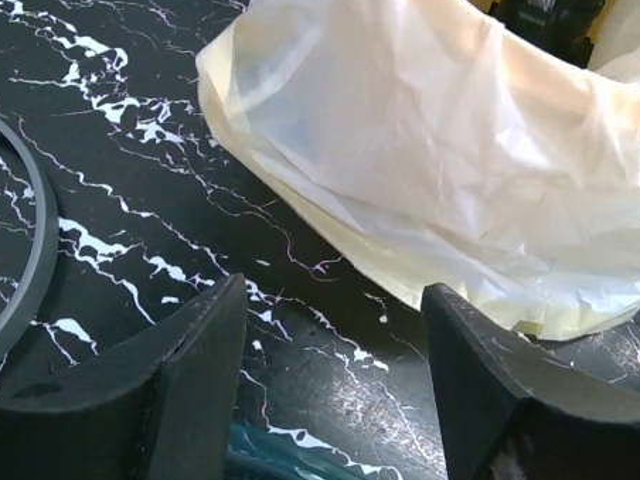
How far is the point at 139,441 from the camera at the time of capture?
0.076 m

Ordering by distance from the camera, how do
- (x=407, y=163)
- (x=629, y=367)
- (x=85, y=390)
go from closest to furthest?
(x=85, y=390) < (x=407, y=163) < (x=629, y=367)

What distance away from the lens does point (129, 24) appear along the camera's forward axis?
474 mm

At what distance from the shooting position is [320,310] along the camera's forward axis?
394 millimetres

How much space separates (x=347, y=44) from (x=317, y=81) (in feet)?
0.088

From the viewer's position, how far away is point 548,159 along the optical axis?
7.56 inches

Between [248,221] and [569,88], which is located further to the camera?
[248,221]

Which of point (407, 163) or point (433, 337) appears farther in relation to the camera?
point (407, 163)

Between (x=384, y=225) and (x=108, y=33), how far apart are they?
1.118ft

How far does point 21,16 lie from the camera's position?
0.467m

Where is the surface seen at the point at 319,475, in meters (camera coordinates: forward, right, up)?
(0.278, 0.000, -0.117)

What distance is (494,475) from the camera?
83mm

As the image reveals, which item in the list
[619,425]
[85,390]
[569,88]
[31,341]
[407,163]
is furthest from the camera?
[31,341]

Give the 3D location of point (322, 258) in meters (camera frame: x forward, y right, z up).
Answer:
(0.409, 0.002, -0.013)

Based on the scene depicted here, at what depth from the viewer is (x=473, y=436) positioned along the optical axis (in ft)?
0.312

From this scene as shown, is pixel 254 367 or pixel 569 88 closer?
pixel 569 88

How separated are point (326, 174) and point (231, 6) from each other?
0.983 feet

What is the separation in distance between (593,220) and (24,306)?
33.7cm

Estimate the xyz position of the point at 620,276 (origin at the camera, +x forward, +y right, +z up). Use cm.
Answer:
(23.0, 12.9, -1.6)

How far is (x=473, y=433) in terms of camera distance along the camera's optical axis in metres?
0.095

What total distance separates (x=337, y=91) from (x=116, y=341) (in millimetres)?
237

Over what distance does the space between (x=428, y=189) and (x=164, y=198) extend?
247mm

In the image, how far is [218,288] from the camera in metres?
0.137
